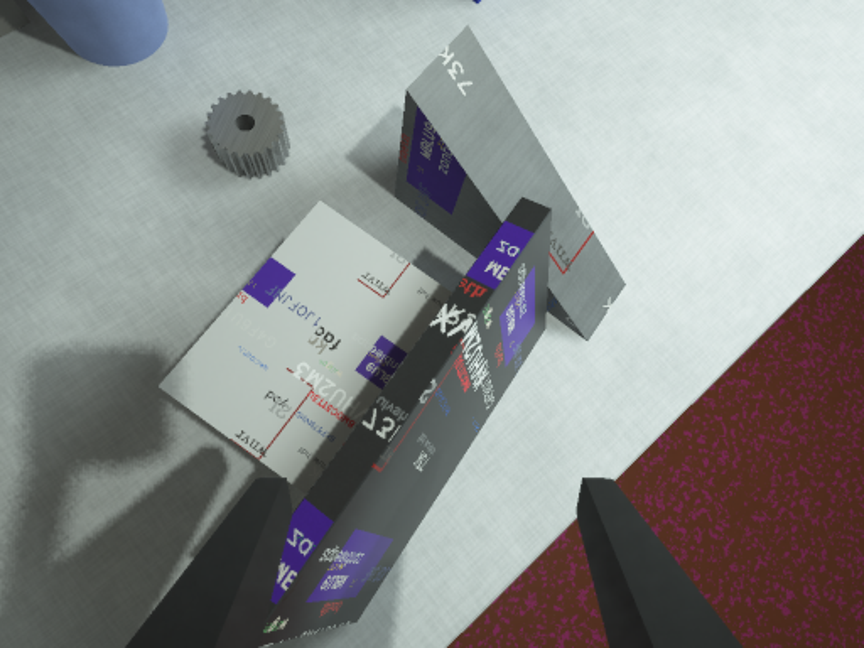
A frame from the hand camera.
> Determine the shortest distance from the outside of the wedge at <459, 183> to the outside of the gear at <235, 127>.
6.5 centimeters
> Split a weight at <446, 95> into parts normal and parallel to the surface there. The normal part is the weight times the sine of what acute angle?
56 deg
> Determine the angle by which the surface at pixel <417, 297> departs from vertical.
90 deg
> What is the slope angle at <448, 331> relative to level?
20 deg
